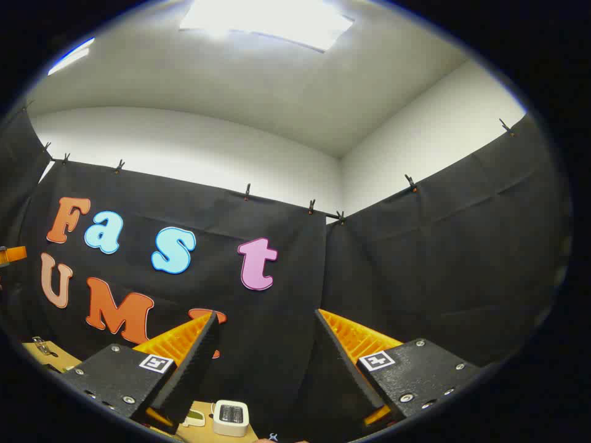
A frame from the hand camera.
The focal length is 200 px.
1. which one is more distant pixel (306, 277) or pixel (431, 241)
pixel (306, 277)
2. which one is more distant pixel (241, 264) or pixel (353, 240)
pixel (353, 240)
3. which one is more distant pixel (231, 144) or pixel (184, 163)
pixel (231, 144)
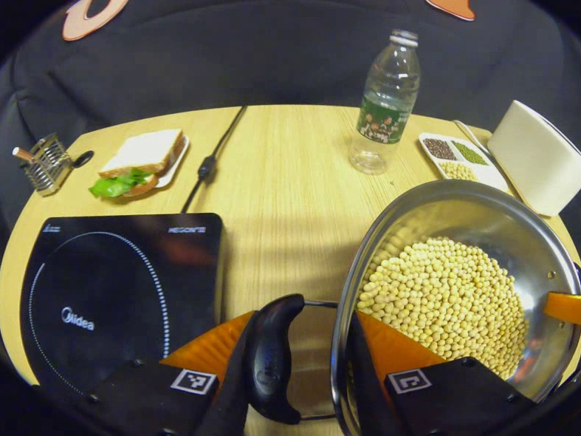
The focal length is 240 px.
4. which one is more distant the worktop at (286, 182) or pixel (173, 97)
pixel (173, 97)
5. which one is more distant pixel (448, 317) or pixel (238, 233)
pixel (238, 233)
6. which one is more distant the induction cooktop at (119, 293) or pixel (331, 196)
pixel (331, 196)
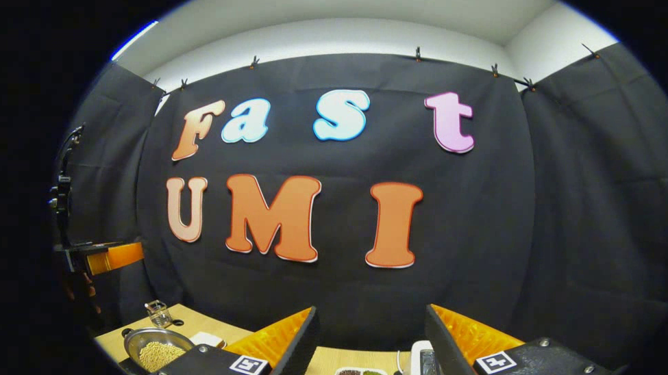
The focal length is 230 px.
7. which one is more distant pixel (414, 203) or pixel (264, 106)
pixel (264, 106)
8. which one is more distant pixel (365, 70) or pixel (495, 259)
pixel (365, 70)
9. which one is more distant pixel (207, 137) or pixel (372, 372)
pixel (207, 137)
